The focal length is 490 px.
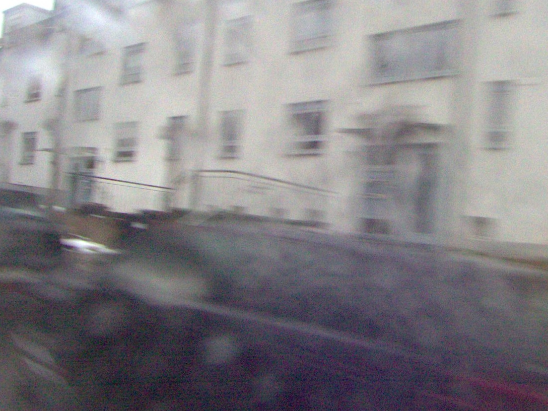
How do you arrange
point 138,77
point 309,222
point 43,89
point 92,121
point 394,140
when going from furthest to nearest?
point 43,89, point 92,121, point 138,77, point 309,222, point 394,140

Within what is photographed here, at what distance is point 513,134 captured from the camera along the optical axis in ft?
31.3

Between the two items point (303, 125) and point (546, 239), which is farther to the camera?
point (303, 125)

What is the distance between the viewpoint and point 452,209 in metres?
10.3

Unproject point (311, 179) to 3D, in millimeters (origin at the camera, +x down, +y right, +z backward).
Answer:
(-649, 1026, -12904)

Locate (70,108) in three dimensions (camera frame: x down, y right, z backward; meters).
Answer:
(-3.81, -8.25, -21.53)

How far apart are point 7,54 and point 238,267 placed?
27.4m

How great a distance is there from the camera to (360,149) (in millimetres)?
11998

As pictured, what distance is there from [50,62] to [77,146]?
452 centimetres

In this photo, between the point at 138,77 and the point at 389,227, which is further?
the point at 138,77

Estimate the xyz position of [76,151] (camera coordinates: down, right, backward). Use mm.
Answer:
(-2068, -7813, -20983)

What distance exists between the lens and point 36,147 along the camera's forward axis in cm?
2309

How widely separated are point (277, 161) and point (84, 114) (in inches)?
421

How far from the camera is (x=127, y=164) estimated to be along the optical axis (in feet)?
60.8

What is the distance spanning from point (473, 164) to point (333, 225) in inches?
148

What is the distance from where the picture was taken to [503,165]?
379 inches

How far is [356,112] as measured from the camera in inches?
478

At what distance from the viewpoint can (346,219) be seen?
12.1 meters

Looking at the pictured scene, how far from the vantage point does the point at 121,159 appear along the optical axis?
18.8 meters

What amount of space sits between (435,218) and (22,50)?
73.0 feet

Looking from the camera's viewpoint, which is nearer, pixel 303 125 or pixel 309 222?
pixel 309 222

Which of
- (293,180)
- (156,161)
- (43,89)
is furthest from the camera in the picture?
(43,89)

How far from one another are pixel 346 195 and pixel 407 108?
6077mm
